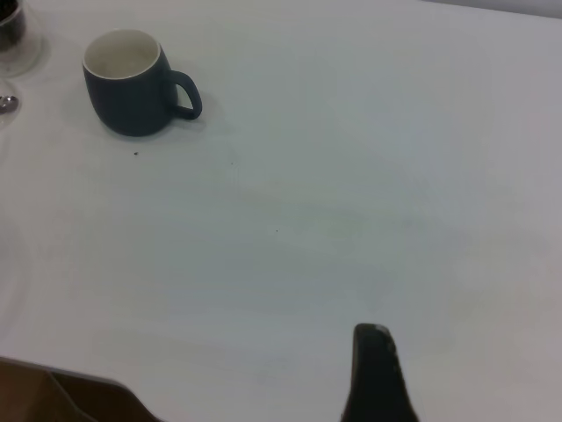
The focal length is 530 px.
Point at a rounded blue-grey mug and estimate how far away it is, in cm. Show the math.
Pixel: (133, 88)
Endpoints: (89, 98), (170, 68)
Span in pixels = √((170 - 89)² + (98 - 68)²) = 86 px
Physical span ≈ 9.1 cm
Distance = focal length × physical span / span in pixels = 530 × 9.1 / 86 = 56.1 cm
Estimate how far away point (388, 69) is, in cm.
66.5
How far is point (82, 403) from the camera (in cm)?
47.2
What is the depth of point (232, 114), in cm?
62.7
